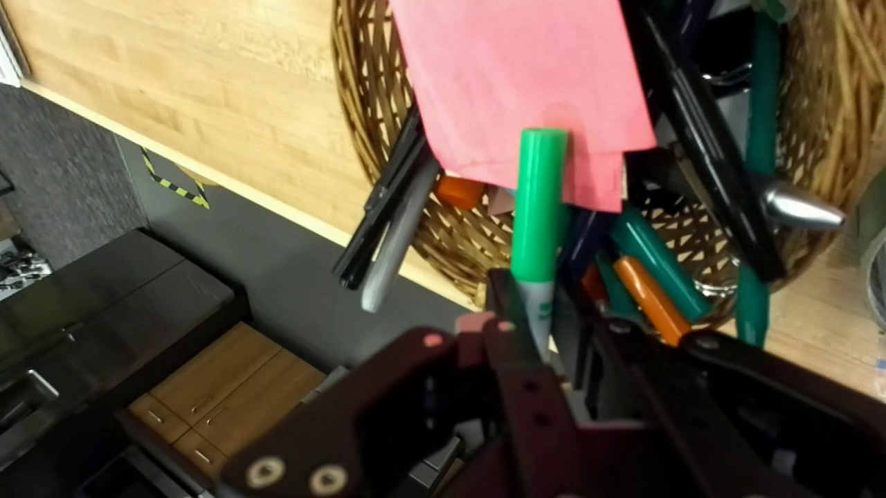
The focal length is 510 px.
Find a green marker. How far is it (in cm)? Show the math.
Pixel: (540, 200)
Endpoints: (512, 242), (562, 246)
Apparent size = √((562 − 512)² + (246 − 242)²) = 50 px
Real size ≈ 1.4 cm
Distance = focal length × real size ÷ apparent size = 510 × 1.4 ÷ 50 = 14.3 cm
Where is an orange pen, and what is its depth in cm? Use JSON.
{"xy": [650, 297], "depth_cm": 16.5}
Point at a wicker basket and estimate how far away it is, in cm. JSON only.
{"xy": [364, 96], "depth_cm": 20.5}
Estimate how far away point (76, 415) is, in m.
2.17
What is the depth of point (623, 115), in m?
0.12
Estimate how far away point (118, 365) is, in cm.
235.9
